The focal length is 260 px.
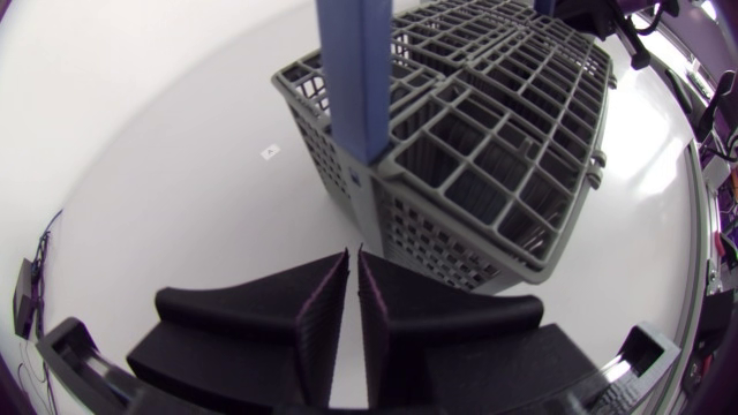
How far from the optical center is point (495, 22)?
13.5 cm

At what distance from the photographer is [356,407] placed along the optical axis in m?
0.13

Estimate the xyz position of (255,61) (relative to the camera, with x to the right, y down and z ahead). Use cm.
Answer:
(-17.4, -21.4, 38.3)

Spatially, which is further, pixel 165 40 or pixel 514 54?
pixel 165 40

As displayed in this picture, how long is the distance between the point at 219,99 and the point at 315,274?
0.37m

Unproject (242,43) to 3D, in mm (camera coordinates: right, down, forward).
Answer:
(-241, -302, 447)

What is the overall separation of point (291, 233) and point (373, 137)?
14.2 centimetres

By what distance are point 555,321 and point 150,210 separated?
42.2 cm

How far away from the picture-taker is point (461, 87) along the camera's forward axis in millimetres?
106

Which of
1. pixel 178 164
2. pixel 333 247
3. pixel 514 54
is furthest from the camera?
pixel 178 164

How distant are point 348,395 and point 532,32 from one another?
0.28 meters

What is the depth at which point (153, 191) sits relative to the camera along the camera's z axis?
25.9 cm

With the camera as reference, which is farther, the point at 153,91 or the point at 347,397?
the point at 153,91

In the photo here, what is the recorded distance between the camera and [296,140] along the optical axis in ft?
0.86

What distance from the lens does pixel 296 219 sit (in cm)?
21.3

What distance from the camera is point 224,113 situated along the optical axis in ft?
1.03

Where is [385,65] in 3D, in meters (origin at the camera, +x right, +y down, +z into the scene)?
(0.008, -0.036, 0.071)

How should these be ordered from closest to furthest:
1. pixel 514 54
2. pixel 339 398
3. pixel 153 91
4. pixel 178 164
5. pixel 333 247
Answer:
pixel 514 54
pixel 339 398
pixel 333 247
pixel 178 164
pixel 153 91

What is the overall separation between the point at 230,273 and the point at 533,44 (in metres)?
0.28

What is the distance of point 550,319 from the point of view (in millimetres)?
138

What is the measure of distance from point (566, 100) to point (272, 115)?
288 millimetres

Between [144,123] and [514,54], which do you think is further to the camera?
[144,123]

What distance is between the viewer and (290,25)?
45.2cm
